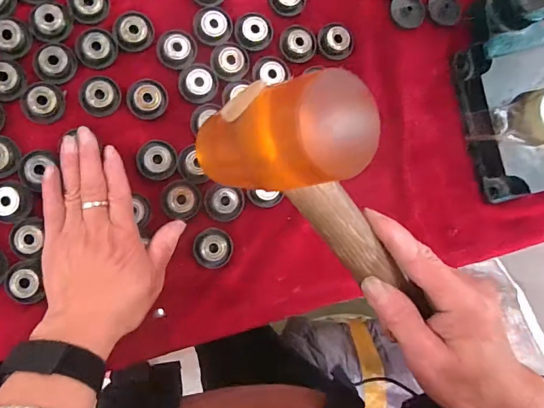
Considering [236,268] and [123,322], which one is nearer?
[123,322]

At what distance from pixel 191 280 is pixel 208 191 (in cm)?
7.9

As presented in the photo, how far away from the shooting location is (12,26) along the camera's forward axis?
0.295m

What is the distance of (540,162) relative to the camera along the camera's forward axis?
41.6 centimetres

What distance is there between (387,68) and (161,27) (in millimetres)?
215

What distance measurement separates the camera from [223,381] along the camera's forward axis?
2.146 feet

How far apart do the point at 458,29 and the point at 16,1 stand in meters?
0.398

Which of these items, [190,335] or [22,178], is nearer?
[22,178]

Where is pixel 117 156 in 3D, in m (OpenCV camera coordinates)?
(-0.123, -0.038, 0.316)

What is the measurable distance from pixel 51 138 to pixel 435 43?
0.362m

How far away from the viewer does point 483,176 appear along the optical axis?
423 millimetres

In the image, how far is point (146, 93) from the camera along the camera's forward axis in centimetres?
33.2

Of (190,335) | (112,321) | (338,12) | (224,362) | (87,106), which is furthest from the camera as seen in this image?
(224,362)

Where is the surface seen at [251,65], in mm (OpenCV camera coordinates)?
(-19, -120, 359)

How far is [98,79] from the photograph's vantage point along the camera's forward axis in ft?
1.052

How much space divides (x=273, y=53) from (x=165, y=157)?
0.433ft

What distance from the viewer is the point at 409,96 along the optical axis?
1.374ft

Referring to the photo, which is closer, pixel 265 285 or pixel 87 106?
pixel 87 106

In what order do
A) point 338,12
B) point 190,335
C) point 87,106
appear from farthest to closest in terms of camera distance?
point 338,12
point 190,335
point 87,106

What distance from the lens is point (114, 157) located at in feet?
1.028

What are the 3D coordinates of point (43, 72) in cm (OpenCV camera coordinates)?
(-18.0, -10.3, 30.4)

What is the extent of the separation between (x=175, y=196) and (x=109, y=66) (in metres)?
0.120

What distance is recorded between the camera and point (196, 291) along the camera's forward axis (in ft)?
1.169
